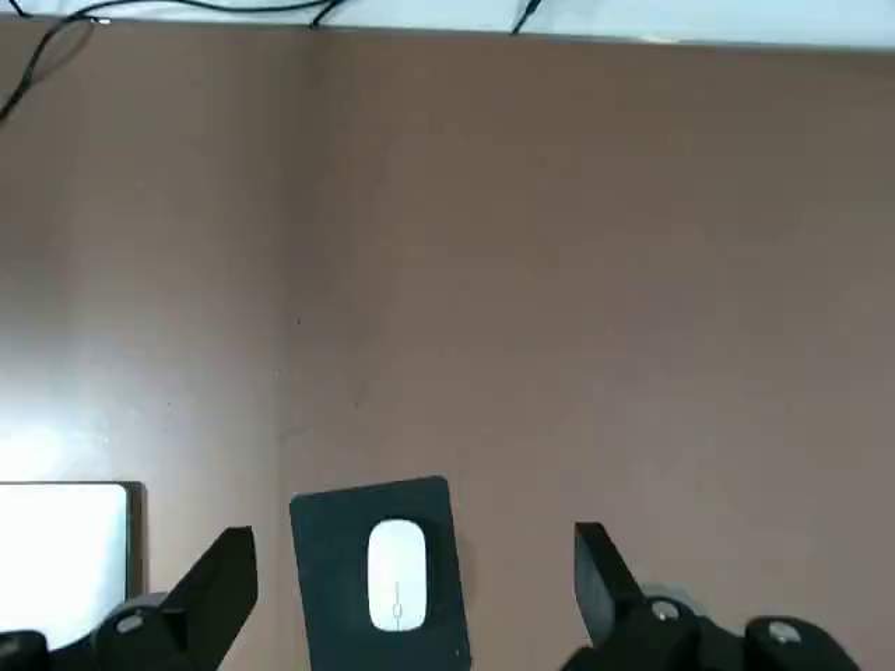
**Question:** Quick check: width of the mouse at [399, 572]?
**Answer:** Maybe 6 centimeters.

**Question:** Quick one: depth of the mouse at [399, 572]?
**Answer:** Around 52 centimeters.

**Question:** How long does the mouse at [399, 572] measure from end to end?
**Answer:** My estimate is 11 centimeters.

